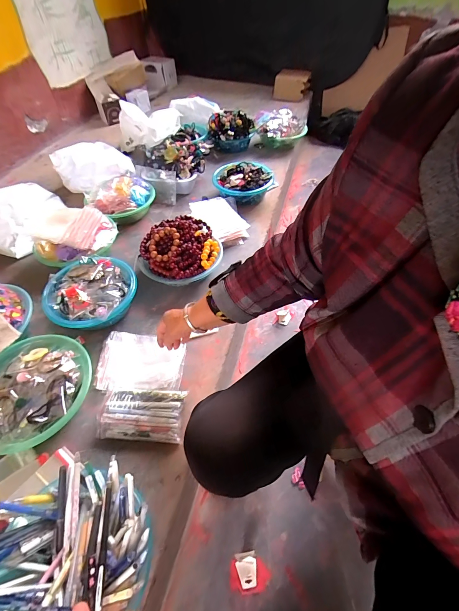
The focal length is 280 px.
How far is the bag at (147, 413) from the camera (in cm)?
58.2
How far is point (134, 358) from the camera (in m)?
0.652
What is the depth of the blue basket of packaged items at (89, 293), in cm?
73.9
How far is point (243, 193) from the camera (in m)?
1.026
